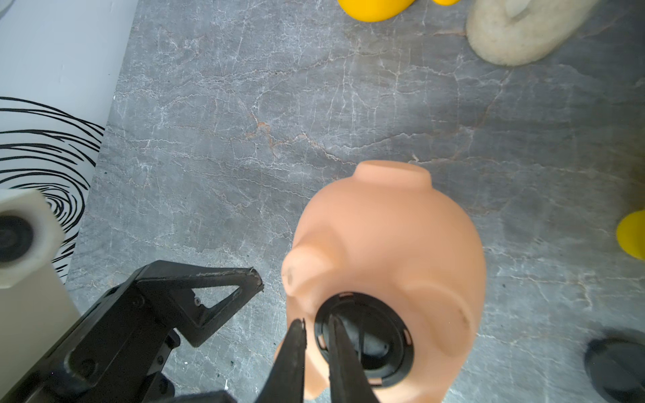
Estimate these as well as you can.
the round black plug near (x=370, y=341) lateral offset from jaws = 24 millimetres to the right
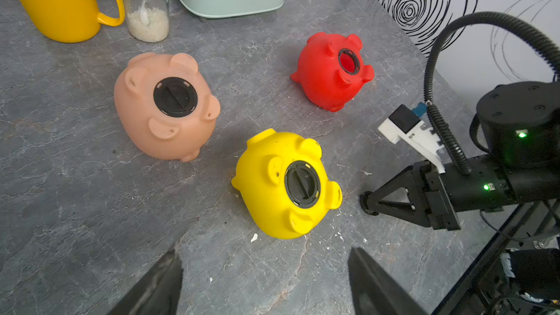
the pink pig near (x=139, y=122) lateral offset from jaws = 124 millimetres to the left
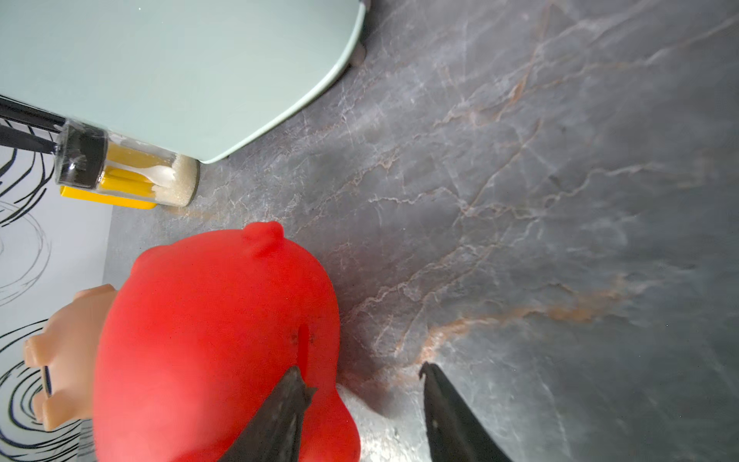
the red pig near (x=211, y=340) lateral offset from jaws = 53 millimetres to the left
